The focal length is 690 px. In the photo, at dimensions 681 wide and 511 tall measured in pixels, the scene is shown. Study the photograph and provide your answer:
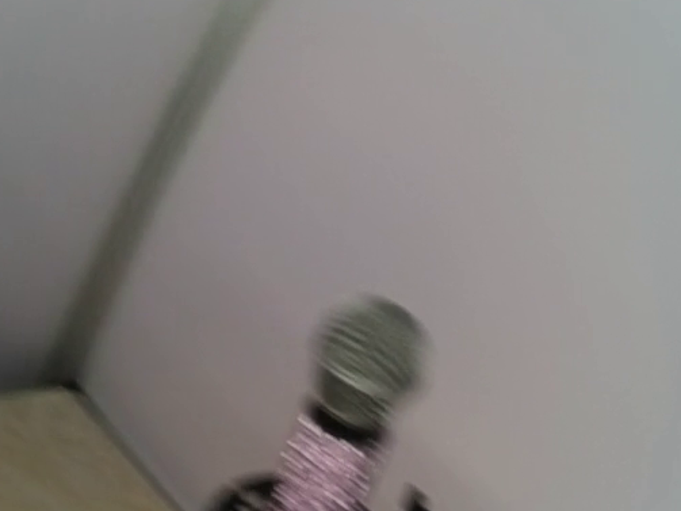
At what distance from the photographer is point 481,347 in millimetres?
607

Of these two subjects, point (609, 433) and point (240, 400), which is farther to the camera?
point (240, 400)

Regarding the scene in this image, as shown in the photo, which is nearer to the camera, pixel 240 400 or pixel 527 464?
pixel 527 464

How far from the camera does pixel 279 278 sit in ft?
2.32

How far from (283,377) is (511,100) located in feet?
1.15

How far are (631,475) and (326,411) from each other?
14.49 inches

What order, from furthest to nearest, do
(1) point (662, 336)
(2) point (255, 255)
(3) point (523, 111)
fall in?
(2) point (255, 255)
(3) point (523, 111)
(1) point (662, 336)

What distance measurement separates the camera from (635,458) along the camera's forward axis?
53.8cm

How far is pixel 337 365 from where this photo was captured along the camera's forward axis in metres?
0.28

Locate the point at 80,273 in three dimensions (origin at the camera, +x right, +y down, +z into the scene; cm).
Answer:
(-31.0, 2.0, 79.3)

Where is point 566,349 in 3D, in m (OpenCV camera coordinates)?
(0.194, 0.079, 0.572)

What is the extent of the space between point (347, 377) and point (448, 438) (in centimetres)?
36.5

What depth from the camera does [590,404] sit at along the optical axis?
1.834 ft

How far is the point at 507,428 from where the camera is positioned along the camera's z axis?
0.59m

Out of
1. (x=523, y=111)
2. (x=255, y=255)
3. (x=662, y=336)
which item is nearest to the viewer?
(x=662, y=336)

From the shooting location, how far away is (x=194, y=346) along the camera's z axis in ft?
2.48

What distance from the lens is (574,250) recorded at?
22.57 inches

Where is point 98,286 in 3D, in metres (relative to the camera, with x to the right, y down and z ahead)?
(-0.291, 0.036, 0.804)

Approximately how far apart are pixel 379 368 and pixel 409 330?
0.02 meters

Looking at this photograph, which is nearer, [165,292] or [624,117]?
[624,117]

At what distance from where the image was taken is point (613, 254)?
0.56 m

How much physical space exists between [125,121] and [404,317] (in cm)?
52.5

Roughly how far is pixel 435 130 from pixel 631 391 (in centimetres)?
29.1
